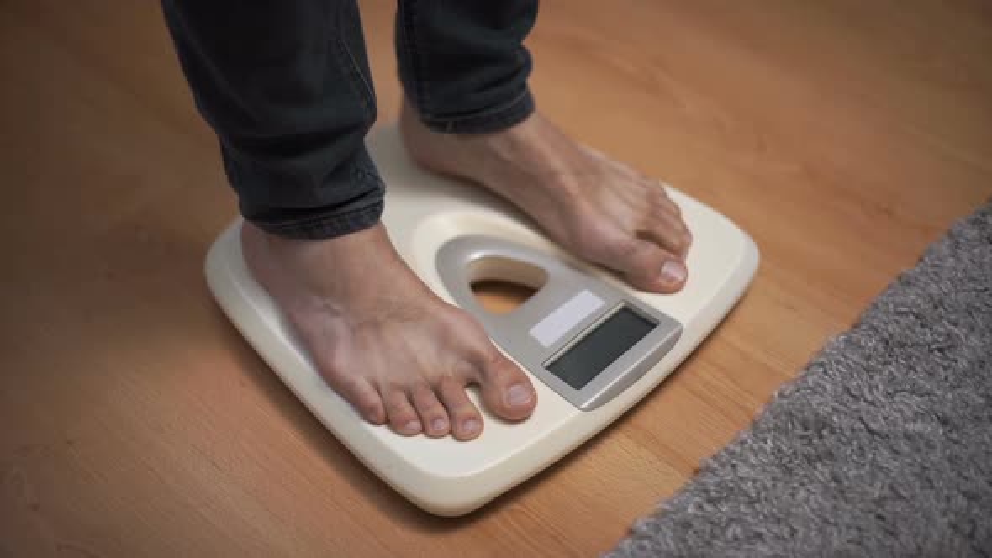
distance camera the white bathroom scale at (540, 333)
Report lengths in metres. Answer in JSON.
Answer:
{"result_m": 1.02}
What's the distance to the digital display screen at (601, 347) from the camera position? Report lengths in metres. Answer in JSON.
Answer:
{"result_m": 1.02}
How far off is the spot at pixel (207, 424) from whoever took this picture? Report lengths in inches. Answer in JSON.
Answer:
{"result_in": 40}
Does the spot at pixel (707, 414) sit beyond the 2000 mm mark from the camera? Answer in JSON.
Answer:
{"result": false}
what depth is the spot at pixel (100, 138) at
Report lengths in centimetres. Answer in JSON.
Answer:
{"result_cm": 121}
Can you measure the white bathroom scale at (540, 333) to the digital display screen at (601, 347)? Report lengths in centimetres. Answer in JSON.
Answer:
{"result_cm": 4}
